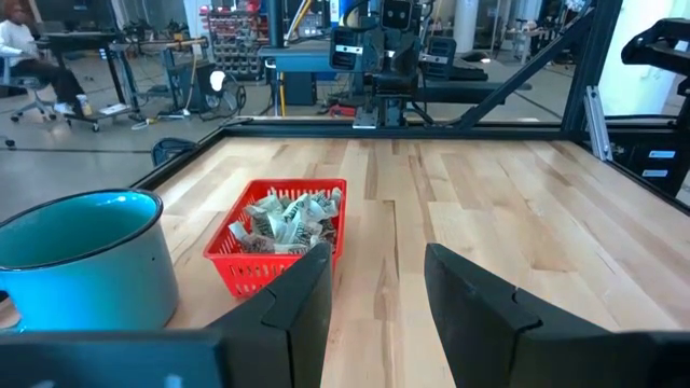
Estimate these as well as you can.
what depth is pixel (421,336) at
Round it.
~24 centimeters
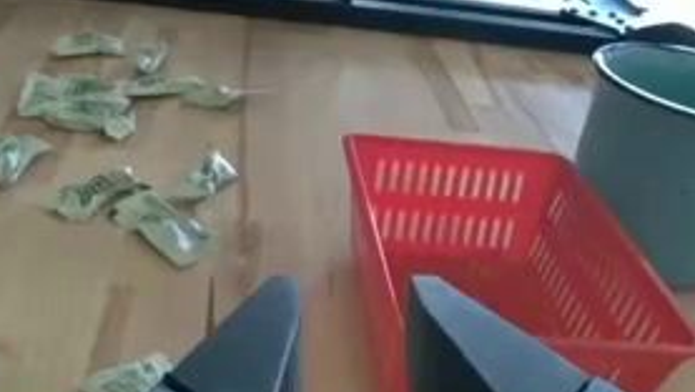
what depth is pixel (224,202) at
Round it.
~43 centimeters
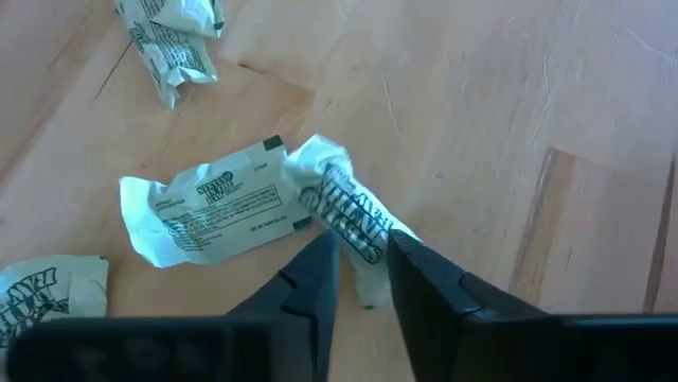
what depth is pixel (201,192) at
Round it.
~12 centimeters
